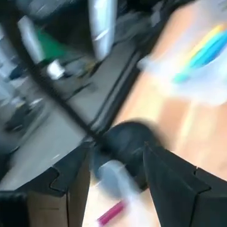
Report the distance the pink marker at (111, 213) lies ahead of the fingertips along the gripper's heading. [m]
approximately 0.117 metres
